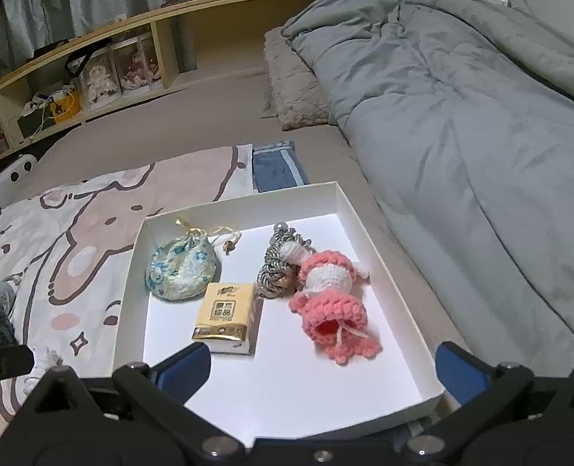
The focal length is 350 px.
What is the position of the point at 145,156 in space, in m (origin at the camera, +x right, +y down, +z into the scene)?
(-0.333, -0.181, 0.760)

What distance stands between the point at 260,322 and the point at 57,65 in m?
1.482

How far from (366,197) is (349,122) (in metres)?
0.168

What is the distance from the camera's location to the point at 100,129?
969 millimetres

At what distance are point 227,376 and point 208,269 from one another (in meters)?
0.132

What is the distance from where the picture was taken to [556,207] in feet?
0.824

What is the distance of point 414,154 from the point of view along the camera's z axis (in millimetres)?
447

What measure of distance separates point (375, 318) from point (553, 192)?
0.729 ft

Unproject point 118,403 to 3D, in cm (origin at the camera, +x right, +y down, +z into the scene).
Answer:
(-4.7, 4.4, 7.8)

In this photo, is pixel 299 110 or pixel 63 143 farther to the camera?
pixel 63 143

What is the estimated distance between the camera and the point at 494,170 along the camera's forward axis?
33.7 cm

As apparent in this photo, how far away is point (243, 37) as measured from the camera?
1230 mm

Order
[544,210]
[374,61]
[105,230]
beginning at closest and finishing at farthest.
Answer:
[544,210]
[105,230]
[374,61]

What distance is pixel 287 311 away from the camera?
1.188ft

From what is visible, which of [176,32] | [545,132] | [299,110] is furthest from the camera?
[176,32]

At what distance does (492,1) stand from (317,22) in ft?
1.456

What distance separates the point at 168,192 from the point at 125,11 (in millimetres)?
1095

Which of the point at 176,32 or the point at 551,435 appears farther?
the point at 176,32

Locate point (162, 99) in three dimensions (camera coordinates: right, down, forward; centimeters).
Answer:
(-41.8, -44.4, 105.2)

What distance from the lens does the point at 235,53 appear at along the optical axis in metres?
1.266

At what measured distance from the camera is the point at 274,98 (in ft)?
2.631

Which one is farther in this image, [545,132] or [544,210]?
[545,132]

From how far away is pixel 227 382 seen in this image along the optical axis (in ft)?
0.999
